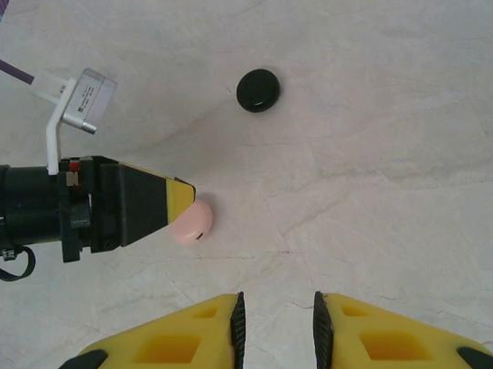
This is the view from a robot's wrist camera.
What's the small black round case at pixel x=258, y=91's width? 4.7 centimetres.
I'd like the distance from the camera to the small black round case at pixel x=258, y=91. 38.1 centimetres.
